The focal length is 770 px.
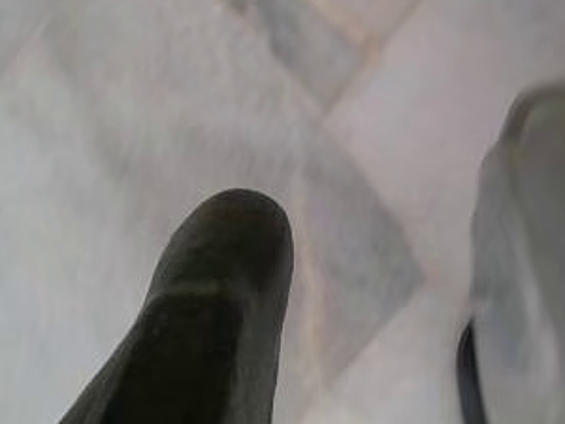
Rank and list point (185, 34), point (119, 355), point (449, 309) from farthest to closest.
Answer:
point (185, 34)
point (449, 309)
point (119, 355)

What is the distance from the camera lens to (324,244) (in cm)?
54.8

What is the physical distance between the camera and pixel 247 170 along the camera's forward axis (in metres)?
0.561

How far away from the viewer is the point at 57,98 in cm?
59.1

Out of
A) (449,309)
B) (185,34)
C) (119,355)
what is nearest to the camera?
(119,355)

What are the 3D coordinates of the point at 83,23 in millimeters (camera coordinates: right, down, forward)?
(-144, -137, 588)

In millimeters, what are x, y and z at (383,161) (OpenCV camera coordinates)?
(71, -35, 542)

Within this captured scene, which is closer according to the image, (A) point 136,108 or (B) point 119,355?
(B) point 119,355

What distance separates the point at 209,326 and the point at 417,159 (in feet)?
1.571

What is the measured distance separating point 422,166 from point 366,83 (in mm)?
71

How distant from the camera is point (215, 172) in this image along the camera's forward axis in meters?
0.566

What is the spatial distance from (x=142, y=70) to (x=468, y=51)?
23.5 cm

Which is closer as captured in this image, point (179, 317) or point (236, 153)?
point (179, 317)

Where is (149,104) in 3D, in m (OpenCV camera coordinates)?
(-0.095, -0.077, 0.577)

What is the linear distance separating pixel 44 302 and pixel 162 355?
549 millimetres

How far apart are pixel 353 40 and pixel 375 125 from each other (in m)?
0.063

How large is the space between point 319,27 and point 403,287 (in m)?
0.194

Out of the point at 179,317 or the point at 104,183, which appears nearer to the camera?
the point at 179,317

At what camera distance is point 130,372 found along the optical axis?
6.6 cm

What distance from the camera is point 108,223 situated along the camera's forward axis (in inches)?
22.89

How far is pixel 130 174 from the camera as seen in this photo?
1.899 ft

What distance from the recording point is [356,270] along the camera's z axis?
1.781 ft

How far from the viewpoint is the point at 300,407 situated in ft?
1.794
